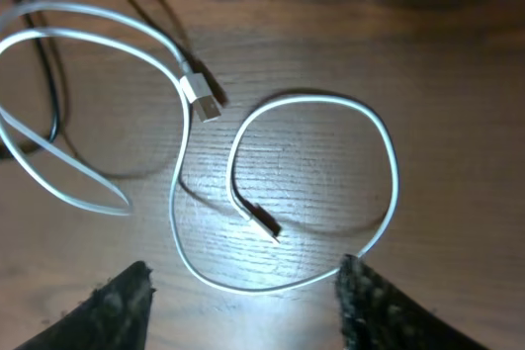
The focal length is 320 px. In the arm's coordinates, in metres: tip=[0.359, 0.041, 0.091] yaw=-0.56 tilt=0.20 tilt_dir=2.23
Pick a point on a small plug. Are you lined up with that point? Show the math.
Small plug: pixel (194, 84)
Spot straight below the gripper: (270, 174)
Error right in the image ≈ -0.042 m
Error up in the image ≈ 0.052 m
Image right, in the arm's axes = (cos(yaw), sin(yaw)) = (cos(-0.56), sin(-0.56)) = (0.847, -0.531)
Image up, in the arm's axes = (-sin(yaw), cos(yaw)) = (0.531, 0.847)
Move = error right × image right + error up × image up = -0.042 × (0.847, -0.531) + 0.052 × (0.531, 0.847) = (-0.008, 0.066) m
New position = tip + move = (0.359, 0.041) + (-0.008, 0.066) = (0.351, 0.107) m
Length of the move = √((-0.008)² + 0.066²) = 0.066 m
Lined up (within 0.02 m)? 0.066 ≥ 0.02, so no
